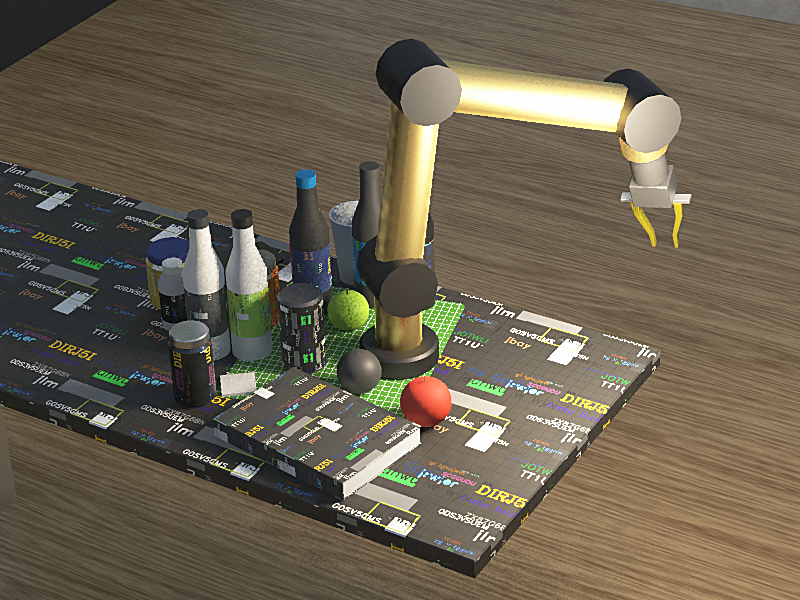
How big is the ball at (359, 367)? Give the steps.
Actual span ≈ 6.2 cm
Opposite edges: (359, 349), (359, 393)
Span in the image = 393 − 349 = 44 px
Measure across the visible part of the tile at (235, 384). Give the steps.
Actual span ≈ 5.0 cm
Opposite edges: (221, 386), (255, 382)
Span in the image = √((255 − 221)² + (386 − 382)²) = 34 px
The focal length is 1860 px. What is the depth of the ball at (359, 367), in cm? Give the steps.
Distance from the camera = focal length × actual span ÷ span in the image = 1860 × 6.2 ÷ 44 = 262.1 cm
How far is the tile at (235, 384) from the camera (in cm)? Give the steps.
Distance from the camera = focal length × actual span ÷ span in the image = 1860 × 5.0 ÷ 34 = 273.5 cm
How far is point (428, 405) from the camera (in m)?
2.553
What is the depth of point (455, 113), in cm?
530.1
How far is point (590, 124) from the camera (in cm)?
258.5
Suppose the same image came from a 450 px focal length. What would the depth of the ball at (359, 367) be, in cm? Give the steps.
Distance from the camera = focal length × actual span ÷ span in the image = 450 × 6.2 ÷ 44 = 63.4 cm
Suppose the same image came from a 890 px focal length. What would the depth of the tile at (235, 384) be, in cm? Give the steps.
Distance from the camera = focal length × actual span ÷ span in the image = 890 × 5.0 ÷ 34 = 130.9 cm
